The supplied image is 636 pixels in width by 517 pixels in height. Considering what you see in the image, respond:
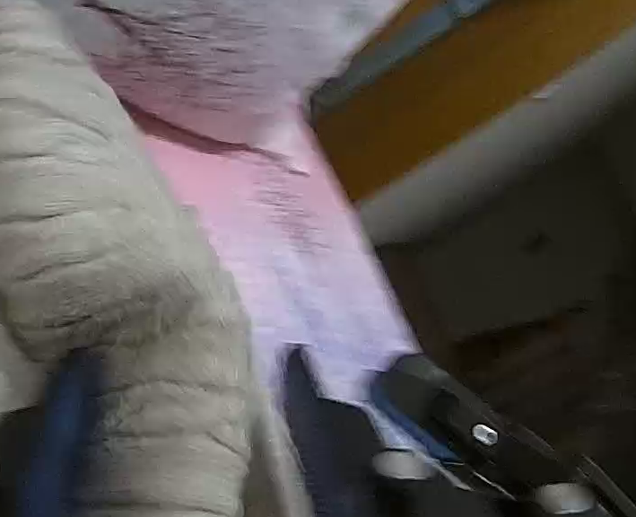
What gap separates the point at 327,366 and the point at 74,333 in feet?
0.885

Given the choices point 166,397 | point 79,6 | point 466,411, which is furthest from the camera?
point 79,6

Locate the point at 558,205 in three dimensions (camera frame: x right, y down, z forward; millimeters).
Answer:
(1793, -355, 3806)

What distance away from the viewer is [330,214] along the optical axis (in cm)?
53.7

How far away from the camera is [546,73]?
147.0cm

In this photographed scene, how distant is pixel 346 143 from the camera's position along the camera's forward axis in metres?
1.754

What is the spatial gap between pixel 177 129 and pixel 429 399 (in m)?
0.244

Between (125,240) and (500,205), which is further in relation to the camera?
(500,205)

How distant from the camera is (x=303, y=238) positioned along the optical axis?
1.454 ft

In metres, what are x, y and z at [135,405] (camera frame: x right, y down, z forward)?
(-0.036, 0.030, 0.106)

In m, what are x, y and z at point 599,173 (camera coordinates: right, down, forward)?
(2.099, -0.563, 3.660)

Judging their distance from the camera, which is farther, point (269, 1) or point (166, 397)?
point (269, 1)

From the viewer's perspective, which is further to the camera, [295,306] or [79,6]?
[295,306]

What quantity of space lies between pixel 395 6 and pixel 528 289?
396.0 centimetres

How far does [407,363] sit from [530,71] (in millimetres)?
1554

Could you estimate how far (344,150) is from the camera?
5.777ft

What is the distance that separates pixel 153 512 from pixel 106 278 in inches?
1.98

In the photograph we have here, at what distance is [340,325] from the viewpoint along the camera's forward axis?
42.3 centimetres

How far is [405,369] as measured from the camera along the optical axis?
0.583ft

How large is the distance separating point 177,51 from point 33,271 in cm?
17.2

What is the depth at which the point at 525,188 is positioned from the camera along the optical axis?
152.64 inches

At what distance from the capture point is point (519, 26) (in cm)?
147.6

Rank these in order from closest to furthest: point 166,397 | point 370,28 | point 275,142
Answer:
1. point 166,397
2. point 370,28
3. point 275,142
